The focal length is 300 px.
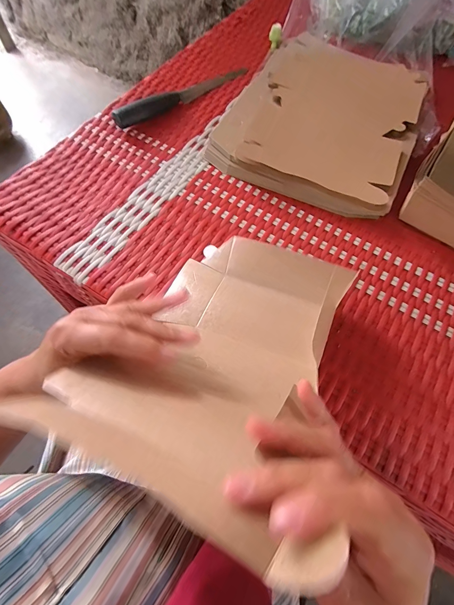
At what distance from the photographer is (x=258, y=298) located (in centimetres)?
31.4

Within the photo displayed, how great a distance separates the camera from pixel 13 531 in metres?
0.193

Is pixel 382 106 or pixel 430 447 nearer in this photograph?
pixel 430 447

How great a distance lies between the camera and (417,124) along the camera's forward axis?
430 millimetres

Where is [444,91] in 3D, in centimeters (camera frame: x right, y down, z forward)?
(37.1, -36.0, 51.8)

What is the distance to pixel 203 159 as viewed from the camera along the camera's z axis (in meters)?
0.424

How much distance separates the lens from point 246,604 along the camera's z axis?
0.752 feet

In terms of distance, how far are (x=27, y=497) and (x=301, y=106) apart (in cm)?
53.7

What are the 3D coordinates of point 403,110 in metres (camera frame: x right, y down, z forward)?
(0.250, -0.271, 0.431)

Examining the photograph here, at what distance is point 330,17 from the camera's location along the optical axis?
1.738ft

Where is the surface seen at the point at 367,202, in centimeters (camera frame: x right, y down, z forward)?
(17.0, -12.2, 37.0)

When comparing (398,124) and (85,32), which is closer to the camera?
(398,124)

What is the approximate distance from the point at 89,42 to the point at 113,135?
172.6cm

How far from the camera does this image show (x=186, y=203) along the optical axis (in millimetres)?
389

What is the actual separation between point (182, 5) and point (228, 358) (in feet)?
5.319

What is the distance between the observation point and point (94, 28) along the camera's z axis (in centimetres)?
153.1

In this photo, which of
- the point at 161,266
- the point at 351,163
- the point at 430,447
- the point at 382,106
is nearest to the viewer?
the point at 430,447

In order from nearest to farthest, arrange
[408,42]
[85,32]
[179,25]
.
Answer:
[408,42] → [179,25] → [85,32]

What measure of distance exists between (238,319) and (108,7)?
6.178 ft

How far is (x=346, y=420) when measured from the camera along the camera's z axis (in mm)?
282

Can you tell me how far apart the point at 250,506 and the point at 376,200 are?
36.1 centimetres

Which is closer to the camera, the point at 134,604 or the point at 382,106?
the point at 134,604

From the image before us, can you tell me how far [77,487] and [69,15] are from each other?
2.200 meters
